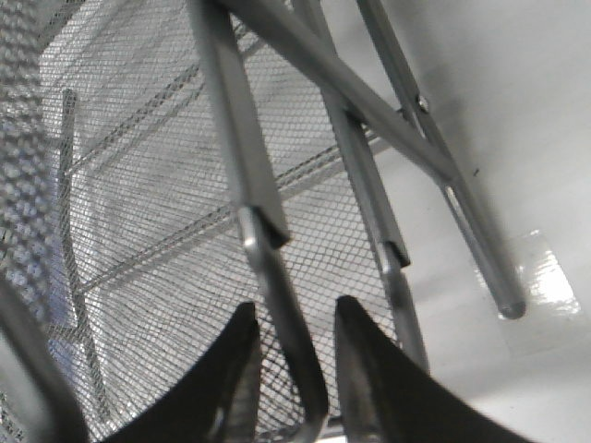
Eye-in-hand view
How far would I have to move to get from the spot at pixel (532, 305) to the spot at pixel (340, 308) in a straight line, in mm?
109 mm

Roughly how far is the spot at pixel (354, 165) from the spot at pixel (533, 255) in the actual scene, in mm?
87 mm

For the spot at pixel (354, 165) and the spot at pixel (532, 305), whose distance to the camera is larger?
the spot at pixel (532, 305)

